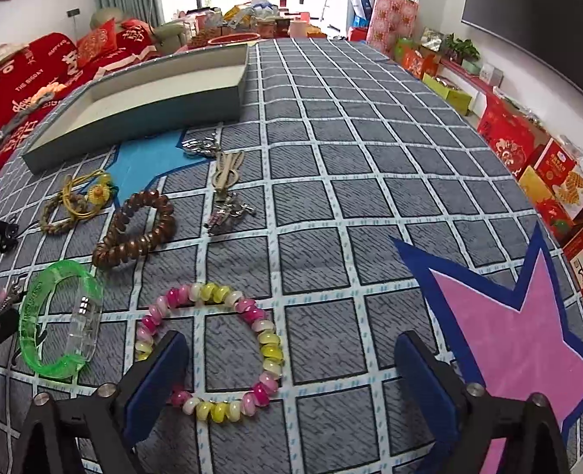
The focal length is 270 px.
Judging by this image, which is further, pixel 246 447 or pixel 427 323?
pixel 427 323

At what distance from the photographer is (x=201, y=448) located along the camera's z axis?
8.2 centimetres

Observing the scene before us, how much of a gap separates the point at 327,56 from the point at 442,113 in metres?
0.239

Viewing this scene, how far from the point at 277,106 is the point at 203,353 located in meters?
0.231

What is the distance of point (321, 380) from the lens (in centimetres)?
10.2

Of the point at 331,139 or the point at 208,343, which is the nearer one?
the point at 208,343

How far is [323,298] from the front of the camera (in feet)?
0.412

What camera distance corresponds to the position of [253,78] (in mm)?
304

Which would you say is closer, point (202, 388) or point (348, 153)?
point (202, 388)

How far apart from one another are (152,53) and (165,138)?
7.731ft

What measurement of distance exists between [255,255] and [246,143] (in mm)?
111

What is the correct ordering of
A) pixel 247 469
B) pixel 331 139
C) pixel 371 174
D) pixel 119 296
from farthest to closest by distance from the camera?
pixel 331 139 → pixel 371 174 → pixel 119 296 → pixel 247 469

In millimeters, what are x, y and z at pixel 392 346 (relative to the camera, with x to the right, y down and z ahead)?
(48, 50, 111)

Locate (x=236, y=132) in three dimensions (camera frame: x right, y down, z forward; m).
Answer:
(-0.047, -0.092, 0.216)

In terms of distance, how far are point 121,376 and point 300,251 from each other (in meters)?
0.115

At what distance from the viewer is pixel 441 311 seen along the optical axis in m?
0.121

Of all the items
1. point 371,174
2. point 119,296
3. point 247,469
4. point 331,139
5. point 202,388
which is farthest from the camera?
point 331,139

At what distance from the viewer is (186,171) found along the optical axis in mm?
186

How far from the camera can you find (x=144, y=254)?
0.442ft

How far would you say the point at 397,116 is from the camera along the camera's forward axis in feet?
0.801

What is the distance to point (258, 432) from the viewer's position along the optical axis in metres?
0.088

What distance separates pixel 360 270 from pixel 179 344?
0.096m

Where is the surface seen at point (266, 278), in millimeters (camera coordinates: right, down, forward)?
(-12, 21, 132)
